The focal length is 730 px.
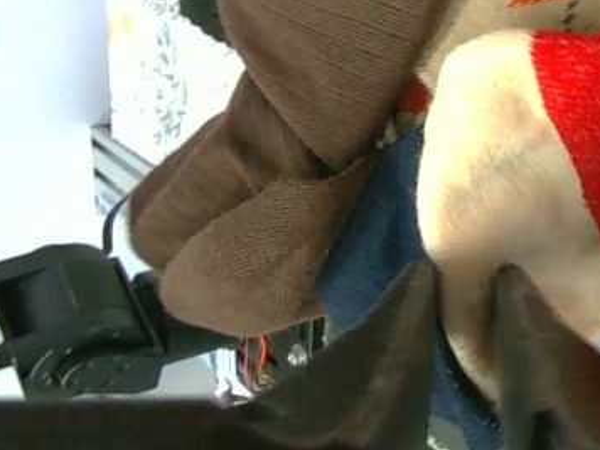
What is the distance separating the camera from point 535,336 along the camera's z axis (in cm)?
9.7

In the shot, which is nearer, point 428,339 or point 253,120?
point 428,339

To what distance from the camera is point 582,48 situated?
11.8cm

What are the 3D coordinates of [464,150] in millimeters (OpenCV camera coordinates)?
(30, -13, 129)

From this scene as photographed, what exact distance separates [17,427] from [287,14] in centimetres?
15.0

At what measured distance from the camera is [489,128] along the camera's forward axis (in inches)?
5.00

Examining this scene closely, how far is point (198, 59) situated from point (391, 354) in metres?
0.47

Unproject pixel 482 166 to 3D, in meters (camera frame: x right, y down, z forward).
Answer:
(0.033, -0.011, 0.128)

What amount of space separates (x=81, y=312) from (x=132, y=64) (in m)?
0.27

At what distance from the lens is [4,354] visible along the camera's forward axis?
421 millimetres

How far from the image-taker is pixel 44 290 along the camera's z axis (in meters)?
0.45

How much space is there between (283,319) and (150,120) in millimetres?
462

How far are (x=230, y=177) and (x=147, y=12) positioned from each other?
428mm

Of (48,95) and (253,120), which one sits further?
(48,95)

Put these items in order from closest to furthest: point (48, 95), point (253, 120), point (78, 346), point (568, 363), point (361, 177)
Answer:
1. point (568, 363)
2. point (361, 177)
3. point (253, 120)
4. point (78, 346)
5. point (48, 95)

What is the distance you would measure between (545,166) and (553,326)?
37 mm

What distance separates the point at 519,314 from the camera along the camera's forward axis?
0.349 ft

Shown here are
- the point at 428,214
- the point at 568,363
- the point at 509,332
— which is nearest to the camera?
the point at 568,363

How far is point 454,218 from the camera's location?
0.13m

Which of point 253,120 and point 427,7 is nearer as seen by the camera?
point 427,7

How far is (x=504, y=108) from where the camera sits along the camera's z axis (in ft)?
0.41

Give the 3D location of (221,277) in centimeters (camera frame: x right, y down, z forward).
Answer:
(-1.8, 1.3, 19.1)

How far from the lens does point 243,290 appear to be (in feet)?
0.62
